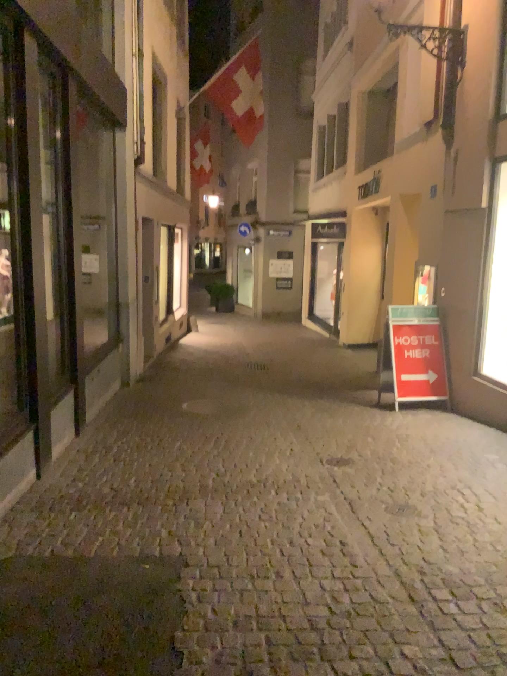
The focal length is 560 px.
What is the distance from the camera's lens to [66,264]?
187 inches

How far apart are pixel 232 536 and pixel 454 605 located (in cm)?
121

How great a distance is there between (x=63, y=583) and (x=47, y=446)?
1766mm

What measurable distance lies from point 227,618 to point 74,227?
353 centimetres

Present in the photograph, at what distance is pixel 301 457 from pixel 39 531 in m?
2.17

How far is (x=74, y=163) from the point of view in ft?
15.9

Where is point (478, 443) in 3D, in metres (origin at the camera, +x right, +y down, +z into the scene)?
(1.96, 0.98, 4.91)

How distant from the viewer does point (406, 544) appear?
3.19 m

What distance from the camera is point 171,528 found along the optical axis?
10.7ft

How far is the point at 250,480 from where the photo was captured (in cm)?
409

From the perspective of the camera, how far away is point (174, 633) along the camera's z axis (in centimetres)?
232

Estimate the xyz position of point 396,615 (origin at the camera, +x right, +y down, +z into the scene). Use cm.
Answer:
(64, 127, 251)

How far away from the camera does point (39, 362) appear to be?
13.2ft

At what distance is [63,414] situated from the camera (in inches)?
186

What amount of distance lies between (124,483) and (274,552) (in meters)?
1.34

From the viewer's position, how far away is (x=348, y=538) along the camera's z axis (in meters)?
3.24

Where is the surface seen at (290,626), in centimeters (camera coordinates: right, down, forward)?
(16, 125, 240)
